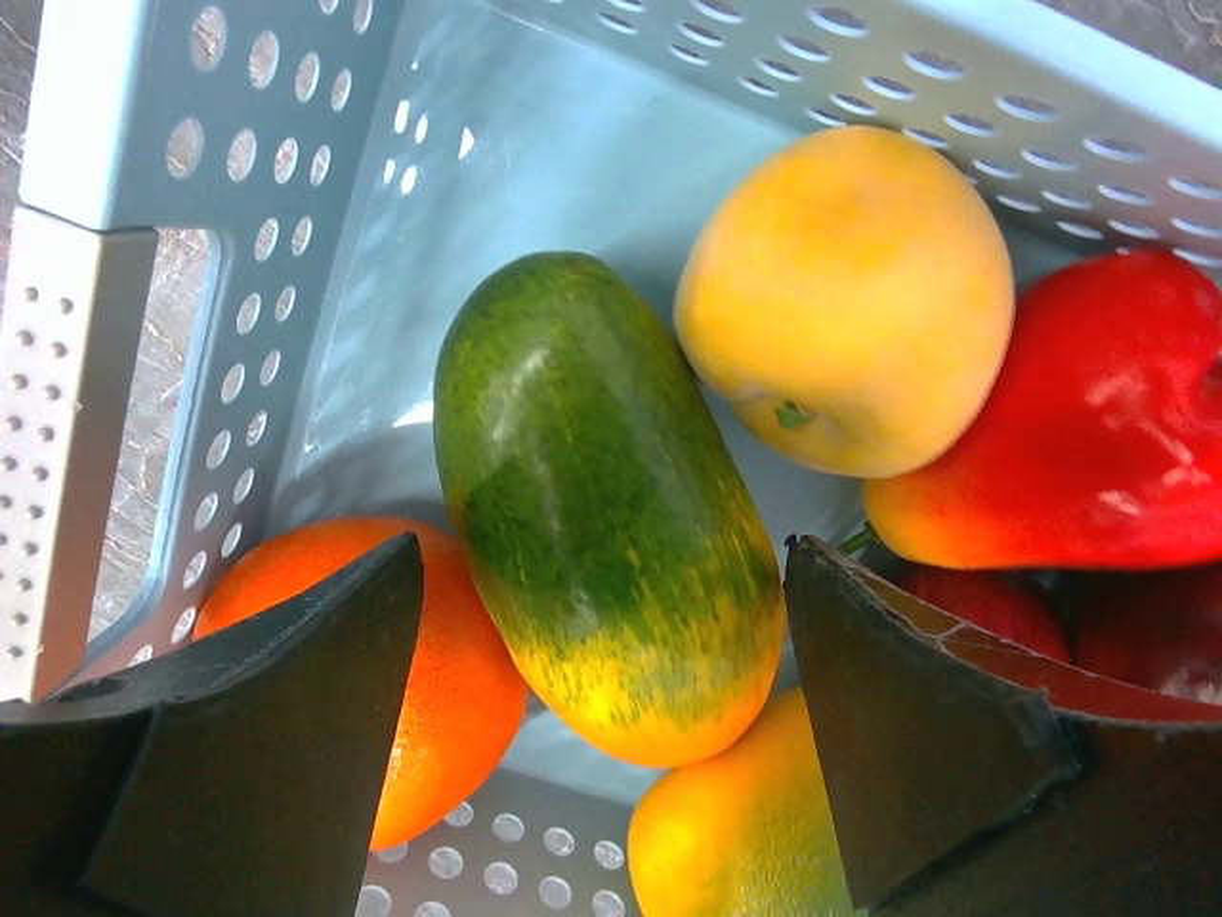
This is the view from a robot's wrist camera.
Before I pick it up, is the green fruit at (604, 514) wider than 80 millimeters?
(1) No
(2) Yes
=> (1) No
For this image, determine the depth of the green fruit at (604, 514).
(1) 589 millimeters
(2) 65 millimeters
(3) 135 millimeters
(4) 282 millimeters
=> (3) 135 millimeters
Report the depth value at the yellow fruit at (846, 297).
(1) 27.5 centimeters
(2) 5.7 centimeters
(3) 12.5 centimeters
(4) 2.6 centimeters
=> (3) 12.5 centimeters
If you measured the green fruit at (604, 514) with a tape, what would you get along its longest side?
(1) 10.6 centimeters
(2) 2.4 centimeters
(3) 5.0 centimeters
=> (1) 10.6 centimeters
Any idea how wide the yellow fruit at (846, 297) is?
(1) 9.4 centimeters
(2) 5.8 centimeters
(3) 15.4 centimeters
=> (2) 5.8 centimeters
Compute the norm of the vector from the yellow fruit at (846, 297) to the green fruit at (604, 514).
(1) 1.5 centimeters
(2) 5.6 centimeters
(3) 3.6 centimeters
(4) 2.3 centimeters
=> (2) 5.6 centimeters
